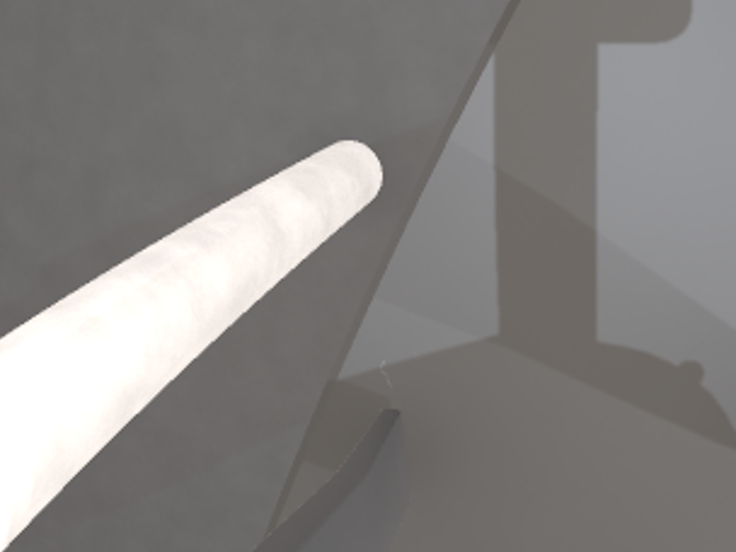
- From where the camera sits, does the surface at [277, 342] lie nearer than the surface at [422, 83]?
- no
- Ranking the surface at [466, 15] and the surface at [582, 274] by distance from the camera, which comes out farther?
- the surface at [466, 15]
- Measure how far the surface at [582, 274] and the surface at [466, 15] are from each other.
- 92.9 centimeters
